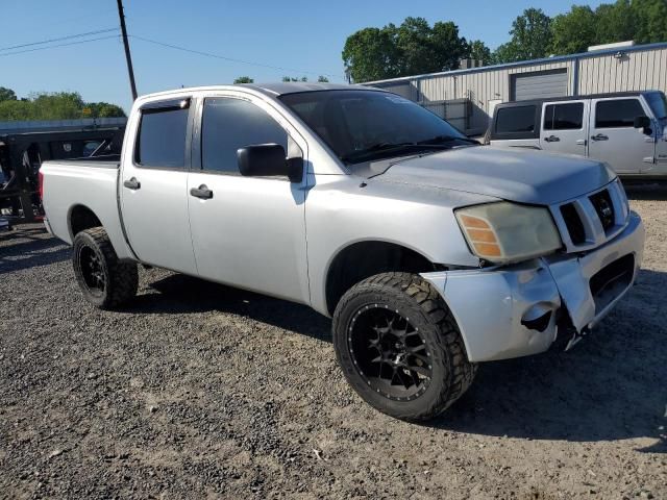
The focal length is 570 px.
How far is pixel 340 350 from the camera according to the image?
3.30m

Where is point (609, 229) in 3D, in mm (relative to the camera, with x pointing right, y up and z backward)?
(1572, 116, -3262)

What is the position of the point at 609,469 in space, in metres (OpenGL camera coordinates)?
(1.26, -1.00, -2.61)

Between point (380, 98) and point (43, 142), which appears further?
point (43, 142)

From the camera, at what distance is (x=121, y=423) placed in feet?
11.0

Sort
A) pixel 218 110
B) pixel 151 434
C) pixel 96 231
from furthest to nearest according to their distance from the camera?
pixel 96 231
pixel 218 110
pixel 151 434

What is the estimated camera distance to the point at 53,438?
3.24m

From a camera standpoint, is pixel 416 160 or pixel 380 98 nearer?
pixel 416 160

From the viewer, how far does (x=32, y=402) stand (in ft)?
12.2

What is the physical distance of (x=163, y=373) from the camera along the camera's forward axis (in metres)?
4.00

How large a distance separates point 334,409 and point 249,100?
2111 mm

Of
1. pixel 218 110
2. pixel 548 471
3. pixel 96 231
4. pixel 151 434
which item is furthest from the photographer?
pixel 96 231

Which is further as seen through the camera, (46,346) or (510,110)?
(510,110)

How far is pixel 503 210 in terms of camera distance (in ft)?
9.09

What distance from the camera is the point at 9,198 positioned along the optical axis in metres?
11.5

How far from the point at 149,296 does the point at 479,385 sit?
3.66 m

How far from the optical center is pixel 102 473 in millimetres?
2863

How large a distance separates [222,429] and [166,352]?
1.35 meters

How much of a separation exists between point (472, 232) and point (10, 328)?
14.7 ft

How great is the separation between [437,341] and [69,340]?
3.37 metres

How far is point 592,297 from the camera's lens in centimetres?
300

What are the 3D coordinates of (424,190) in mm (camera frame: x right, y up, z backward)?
(475, 312, -2979)

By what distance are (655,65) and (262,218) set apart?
92.7 ft
